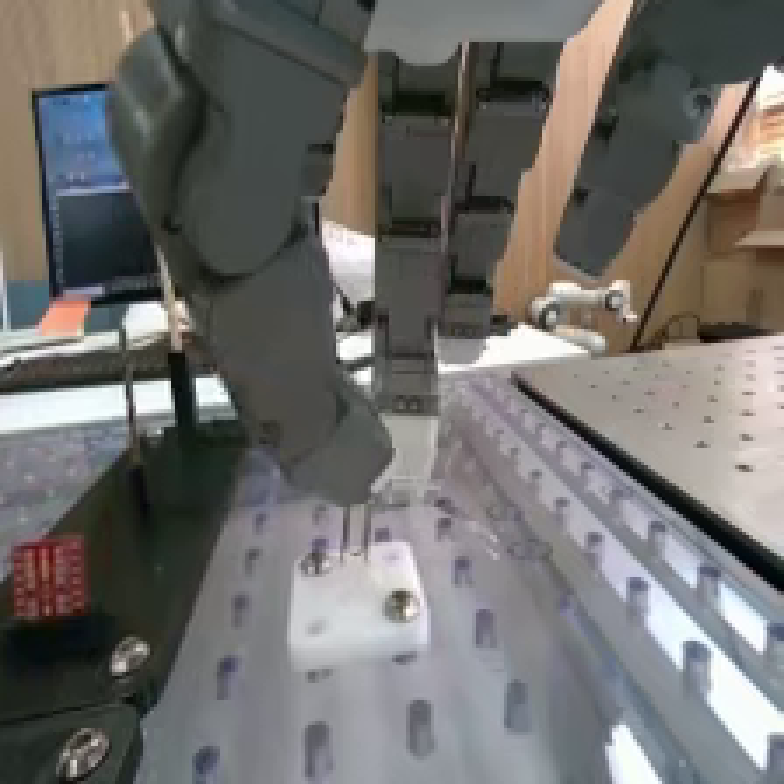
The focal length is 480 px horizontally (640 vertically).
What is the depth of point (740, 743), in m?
0.10
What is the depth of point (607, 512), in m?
0.19
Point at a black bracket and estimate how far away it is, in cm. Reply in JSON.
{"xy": [166, 533], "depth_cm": 18.5}
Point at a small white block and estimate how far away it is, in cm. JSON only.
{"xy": [355, 617], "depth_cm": 13.5}
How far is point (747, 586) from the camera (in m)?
0.14
